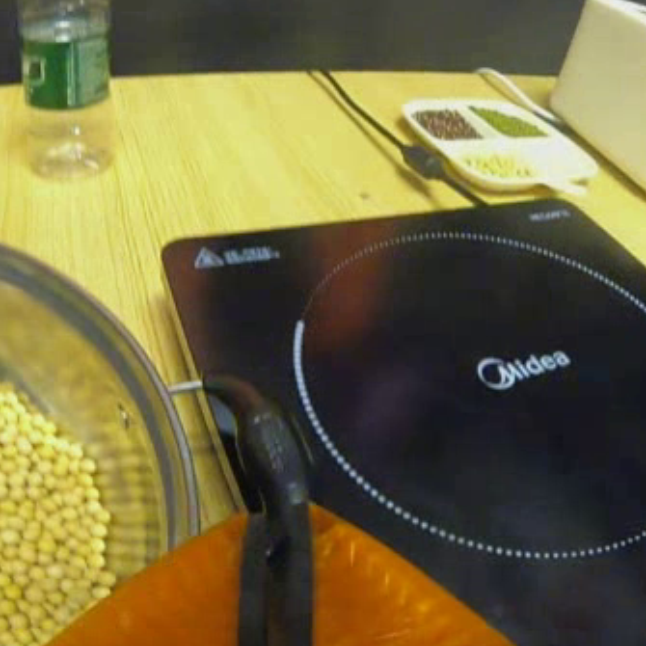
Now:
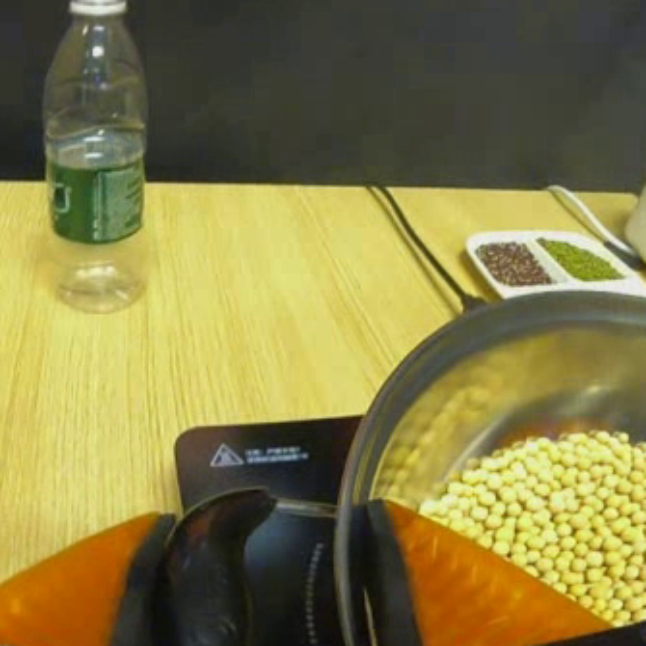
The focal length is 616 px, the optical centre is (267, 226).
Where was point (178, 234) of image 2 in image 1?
[137, 115]
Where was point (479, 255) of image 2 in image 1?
[415, 119]
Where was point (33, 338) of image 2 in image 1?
[15, 207]
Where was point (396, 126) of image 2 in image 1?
[330, 25]
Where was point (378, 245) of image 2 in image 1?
[323, 116]
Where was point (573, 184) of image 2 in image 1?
[501, 67]
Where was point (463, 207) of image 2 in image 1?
[399, 85]
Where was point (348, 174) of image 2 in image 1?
[289, 63]
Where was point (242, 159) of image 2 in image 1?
[188, 62]
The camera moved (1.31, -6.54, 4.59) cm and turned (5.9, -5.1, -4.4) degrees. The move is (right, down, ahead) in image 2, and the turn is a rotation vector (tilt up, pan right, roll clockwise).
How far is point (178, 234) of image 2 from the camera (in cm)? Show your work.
In image 1: (137, 115)
Lens distortion: too large to triangulate
Depth ≈ 50.0 cm
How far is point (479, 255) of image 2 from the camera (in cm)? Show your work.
In image 1: (415, 119)
Lens distortion: too large to triangulate
Depth ≈ 48.0 cm
